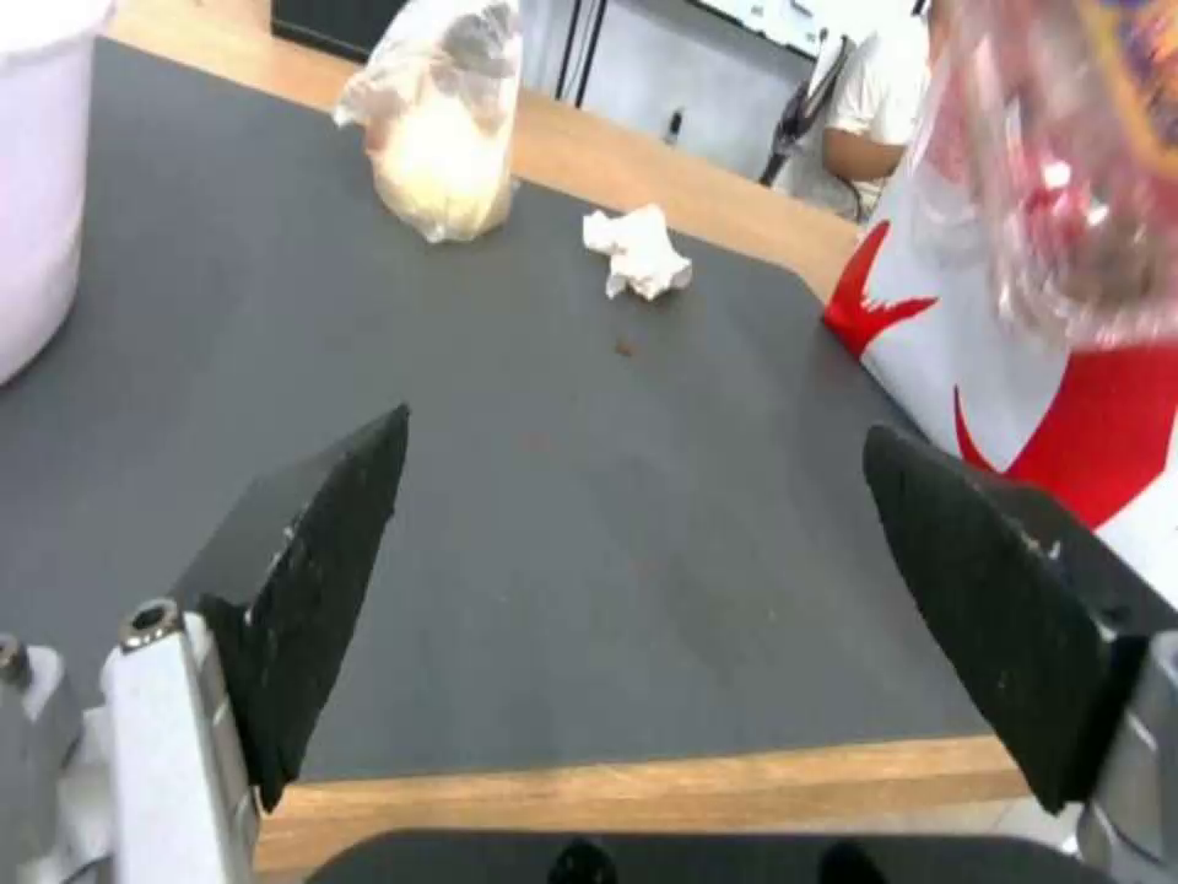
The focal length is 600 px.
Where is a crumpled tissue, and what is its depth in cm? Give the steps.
Location: (639, 251)
Endpoints: (618, 213), (657, 297)
Size in pixels = √((657 − 618)² + (297 − 213)²) = 93 px
Actual size ≈ 6.6 cm
Depth = focal length × actual size ÷ size in pixels = 600 × 6.6 ÷ 93 = 42.6 cm
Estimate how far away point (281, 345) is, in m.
0.26
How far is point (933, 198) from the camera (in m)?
0.36
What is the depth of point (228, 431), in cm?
21.7
